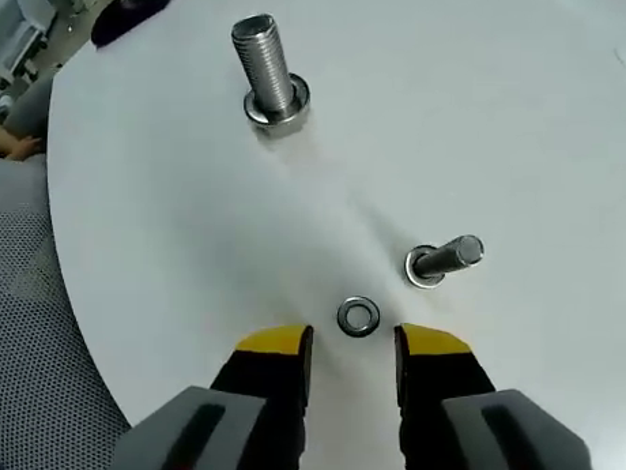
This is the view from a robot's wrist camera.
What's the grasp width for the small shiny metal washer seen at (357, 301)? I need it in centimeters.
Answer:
approx. 2.1 cm
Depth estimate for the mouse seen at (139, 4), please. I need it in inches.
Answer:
approx. 8.0 in
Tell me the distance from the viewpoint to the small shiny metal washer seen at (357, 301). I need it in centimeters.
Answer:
approx. 13.5 cm
